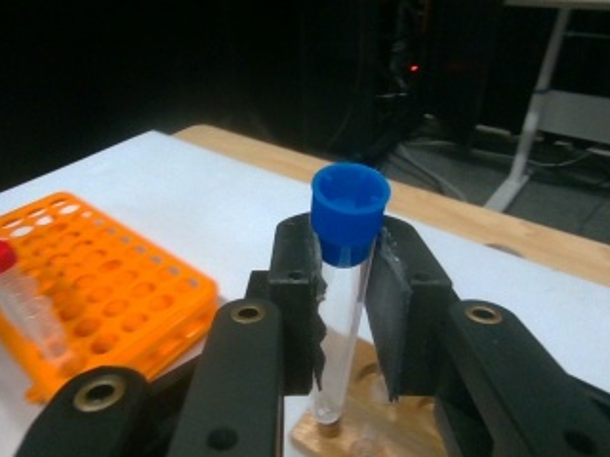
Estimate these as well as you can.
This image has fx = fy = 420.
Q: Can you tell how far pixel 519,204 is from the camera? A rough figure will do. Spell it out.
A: One hundred fifty-nine centimetres.
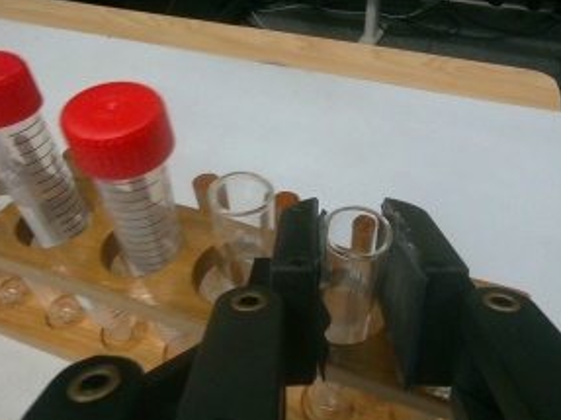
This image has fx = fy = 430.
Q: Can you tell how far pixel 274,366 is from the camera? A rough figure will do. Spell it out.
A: Six centimetres.
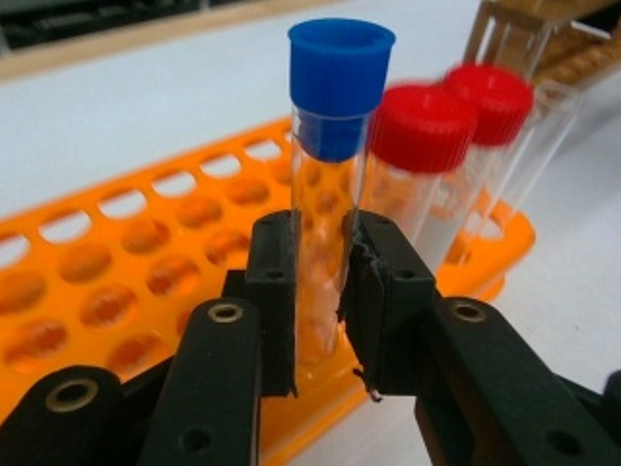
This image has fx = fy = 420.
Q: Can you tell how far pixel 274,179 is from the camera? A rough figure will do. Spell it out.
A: Eighteen centimetres.
